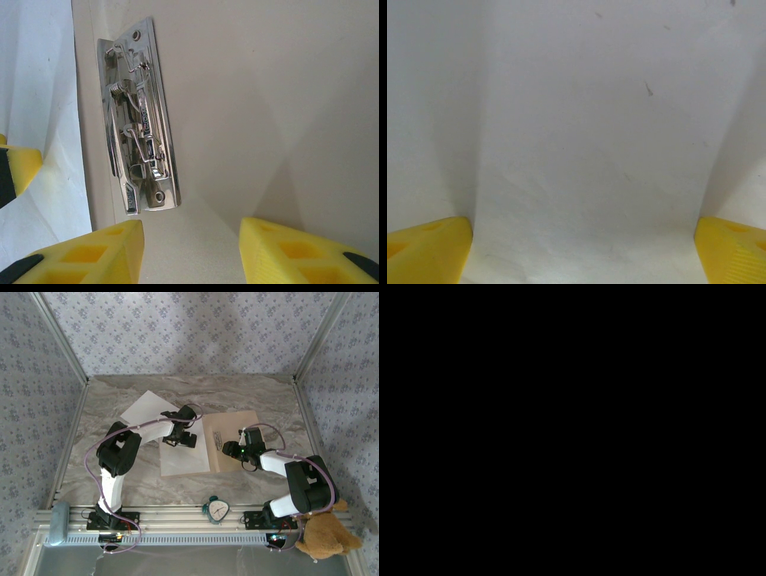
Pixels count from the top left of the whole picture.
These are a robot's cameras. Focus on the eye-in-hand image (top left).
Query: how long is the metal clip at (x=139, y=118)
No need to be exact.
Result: Measured along its longest side, the metal clip at (x=139, y=118) is about 4 inches.
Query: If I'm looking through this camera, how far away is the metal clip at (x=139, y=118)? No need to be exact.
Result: The estimated depth of the metal clip at (x=139, y=118) from the camera is 5 inches.
